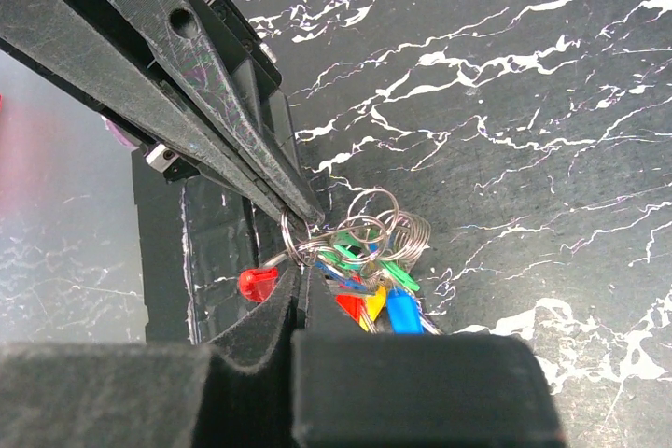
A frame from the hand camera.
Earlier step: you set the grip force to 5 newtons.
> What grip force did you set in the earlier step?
You set the grip force to 5 newtons.
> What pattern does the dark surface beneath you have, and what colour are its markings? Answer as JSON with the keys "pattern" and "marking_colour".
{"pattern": "marble-like veins", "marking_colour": "white"}
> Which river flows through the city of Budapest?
The Danube flows through Budapest.
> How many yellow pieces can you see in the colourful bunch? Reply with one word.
One
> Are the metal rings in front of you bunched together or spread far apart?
The metal rings are bunched together.
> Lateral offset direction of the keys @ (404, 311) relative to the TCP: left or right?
Right.
